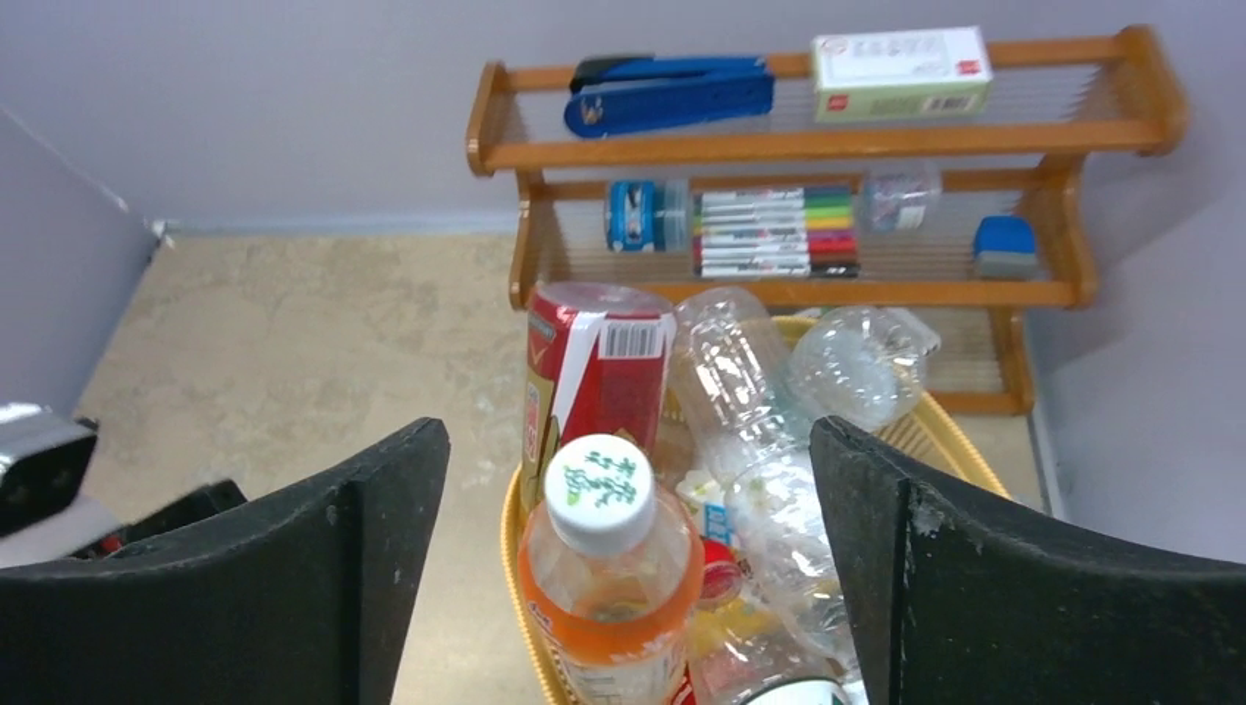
sensor-to-white box distance: 16.8 in
the blue stapler span across: 2.0 in
the blue stapler maximum length: 5.8 in
foreground pick, the blue stapler vs the red-and-gold bottle: the red-and-gold bottle
